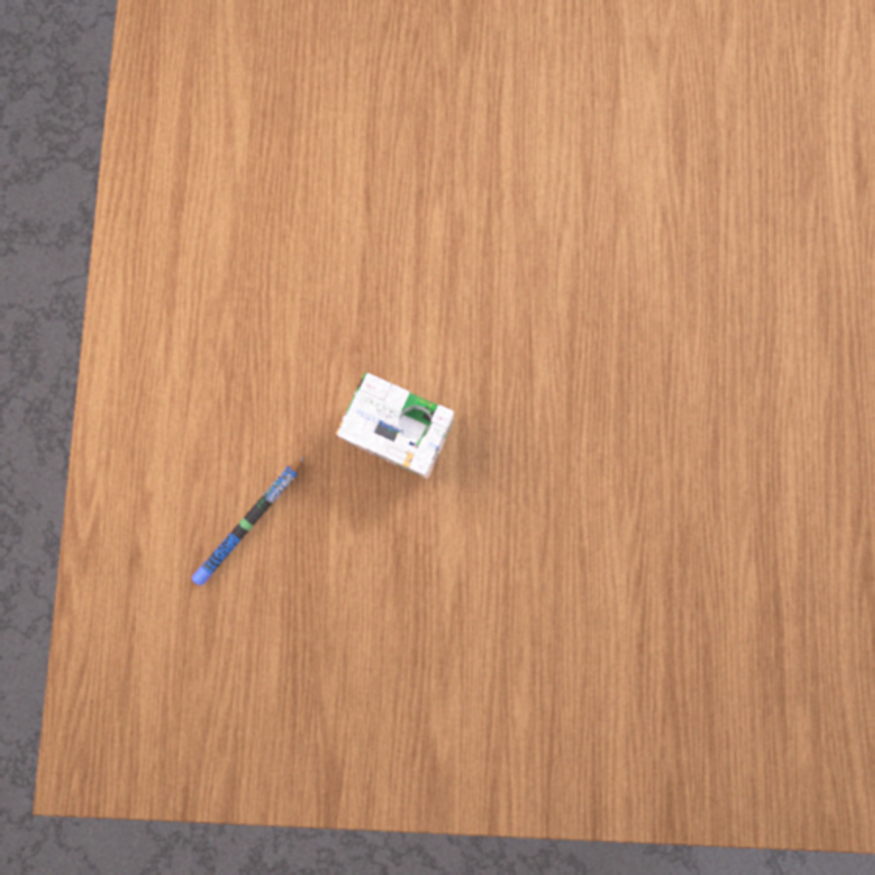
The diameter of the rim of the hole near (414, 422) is 2.5 centimeters.
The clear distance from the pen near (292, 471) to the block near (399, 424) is 3.8 centimeters.
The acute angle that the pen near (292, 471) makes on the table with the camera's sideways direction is 50°.
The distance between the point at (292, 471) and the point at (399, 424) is 10.2 centimeters.
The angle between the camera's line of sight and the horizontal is 83°.
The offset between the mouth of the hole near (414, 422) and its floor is 1.3 centimeters.
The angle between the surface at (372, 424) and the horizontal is 0°.
